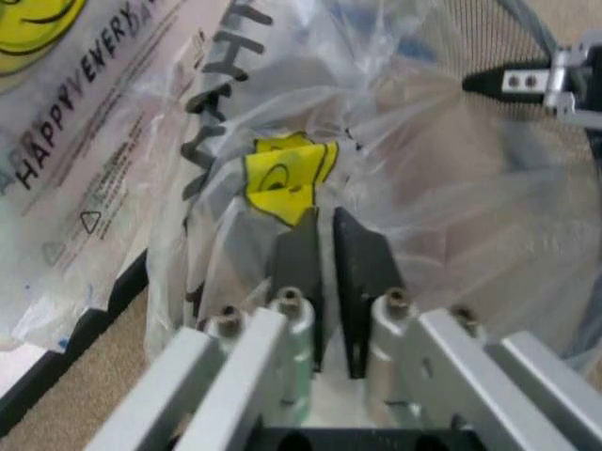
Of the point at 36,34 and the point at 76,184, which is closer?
the point at 36,34

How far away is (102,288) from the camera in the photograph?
31.2cm

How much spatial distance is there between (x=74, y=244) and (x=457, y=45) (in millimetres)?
356

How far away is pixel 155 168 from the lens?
34.0 centimetres

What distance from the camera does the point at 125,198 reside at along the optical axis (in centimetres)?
31.8

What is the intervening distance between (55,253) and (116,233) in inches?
2.10

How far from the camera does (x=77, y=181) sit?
27.8 cm

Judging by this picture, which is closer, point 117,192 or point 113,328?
point 117,192

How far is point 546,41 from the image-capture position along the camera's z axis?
19.9 cm

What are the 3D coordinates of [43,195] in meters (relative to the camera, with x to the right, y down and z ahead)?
(-0.217, -0.020, 0.257)

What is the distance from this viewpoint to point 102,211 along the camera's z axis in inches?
11.90

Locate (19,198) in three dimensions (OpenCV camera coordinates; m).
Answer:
(-0.224, -0.017, 0.242)

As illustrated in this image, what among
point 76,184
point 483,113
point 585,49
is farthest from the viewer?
point 76,184

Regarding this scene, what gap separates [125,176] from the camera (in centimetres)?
31.6

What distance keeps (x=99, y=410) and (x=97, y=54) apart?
394mm

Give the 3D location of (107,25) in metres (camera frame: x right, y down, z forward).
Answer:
(-0.171, -0.135, 0.270)

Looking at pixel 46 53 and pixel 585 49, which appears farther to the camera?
pixel 46 53

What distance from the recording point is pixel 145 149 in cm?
32.8

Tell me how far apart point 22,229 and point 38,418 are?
34.4 centimetres

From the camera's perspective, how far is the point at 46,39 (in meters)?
0.237

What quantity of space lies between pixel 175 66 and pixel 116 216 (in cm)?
13.7

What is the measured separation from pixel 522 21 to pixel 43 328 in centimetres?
42.4

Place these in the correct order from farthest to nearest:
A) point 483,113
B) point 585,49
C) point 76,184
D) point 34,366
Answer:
point 34,366
point 76,184
point 483,113
point 585,49
